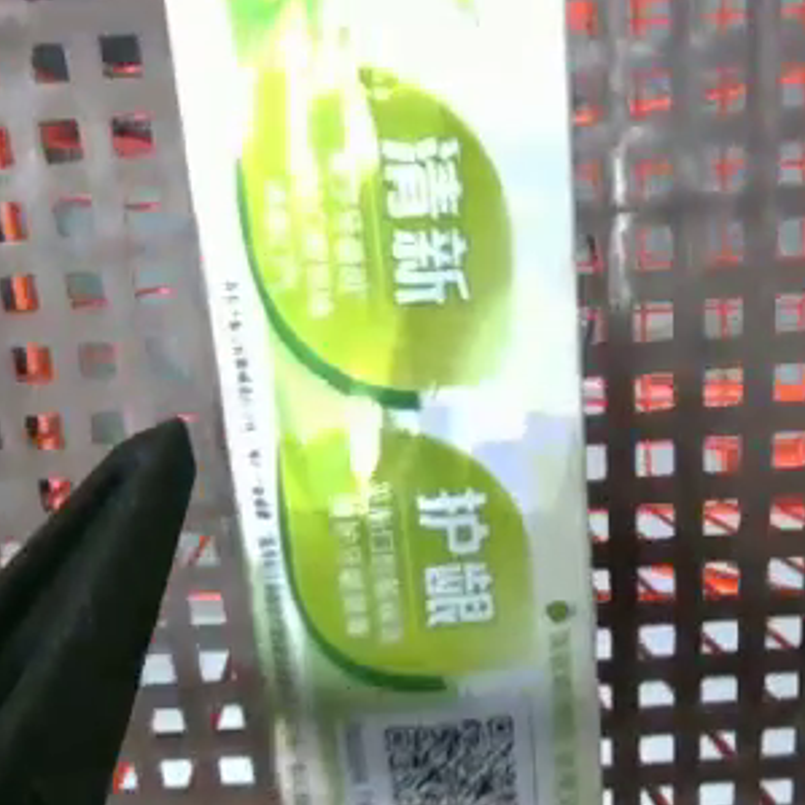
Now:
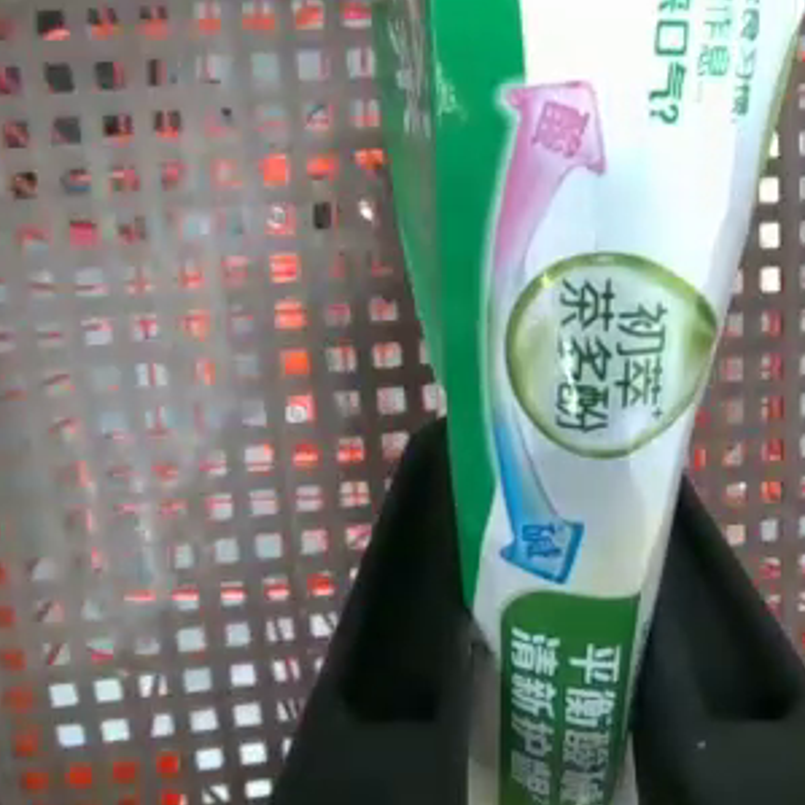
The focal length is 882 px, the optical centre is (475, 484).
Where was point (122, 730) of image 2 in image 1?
hidden
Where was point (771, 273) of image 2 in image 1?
out of view
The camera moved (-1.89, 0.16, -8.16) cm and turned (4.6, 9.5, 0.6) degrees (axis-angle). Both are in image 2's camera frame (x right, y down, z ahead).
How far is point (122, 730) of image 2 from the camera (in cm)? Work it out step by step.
Same point in image 1: hidden, so can't triangulate
Depth by eye ≈ 22.5 cm
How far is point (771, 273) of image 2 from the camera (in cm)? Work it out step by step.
Same point in image 1: out of view, so can't triangulate
Depth by eye ≈ 22.7 cm
